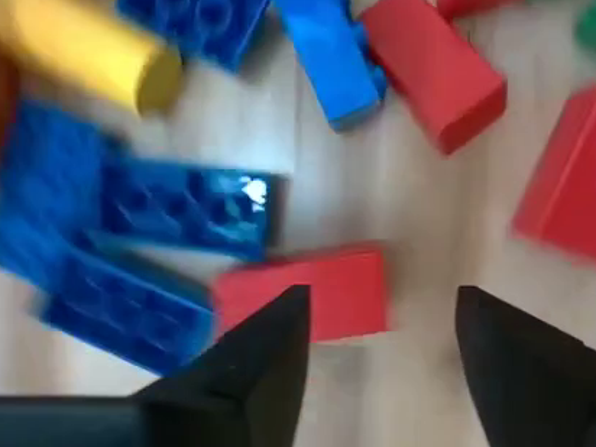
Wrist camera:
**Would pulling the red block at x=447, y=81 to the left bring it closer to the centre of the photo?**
yes

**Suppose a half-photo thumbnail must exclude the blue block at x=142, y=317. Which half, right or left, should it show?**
right

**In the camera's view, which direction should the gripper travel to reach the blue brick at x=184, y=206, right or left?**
left

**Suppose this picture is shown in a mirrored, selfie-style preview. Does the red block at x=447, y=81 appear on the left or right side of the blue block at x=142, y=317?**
left

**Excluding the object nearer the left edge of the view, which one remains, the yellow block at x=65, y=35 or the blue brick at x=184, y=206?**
the blue brick

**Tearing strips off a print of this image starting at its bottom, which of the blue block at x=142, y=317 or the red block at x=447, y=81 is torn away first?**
the blue block

